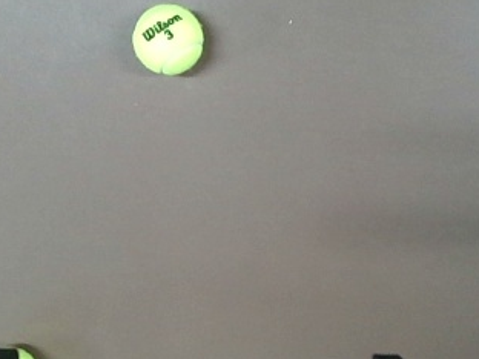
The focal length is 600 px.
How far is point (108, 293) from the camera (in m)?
0.68
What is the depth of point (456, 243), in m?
0.64
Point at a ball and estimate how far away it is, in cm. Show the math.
Location: (169, 40)
Edge pixels: (132, 39), (203, 39)
Span in pixels = 203 - 132 = 71 px
Actual span: about 6.7 cm
Depth = focal length * actual span / span in pixels = 600 * 6.7 / 71 = 56.6 cm
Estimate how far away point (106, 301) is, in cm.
67.9
